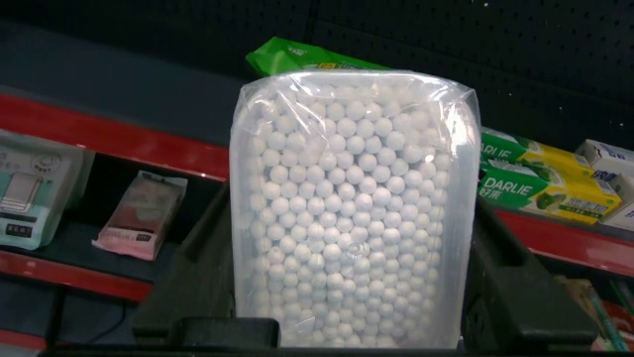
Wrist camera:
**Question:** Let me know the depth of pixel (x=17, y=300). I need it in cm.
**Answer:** About 87.6 centimeters.

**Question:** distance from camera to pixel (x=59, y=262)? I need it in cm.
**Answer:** About 64.5 centimeters.

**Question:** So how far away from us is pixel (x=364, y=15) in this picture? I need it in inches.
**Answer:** About 21.5 inches.

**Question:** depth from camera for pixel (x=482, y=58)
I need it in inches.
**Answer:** About 22.2 inches.

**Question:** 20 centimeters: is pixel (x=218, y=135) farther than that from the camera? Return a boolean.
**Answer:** True

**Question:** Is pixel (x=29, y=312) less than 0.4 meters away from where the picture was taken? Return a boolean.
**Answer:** False

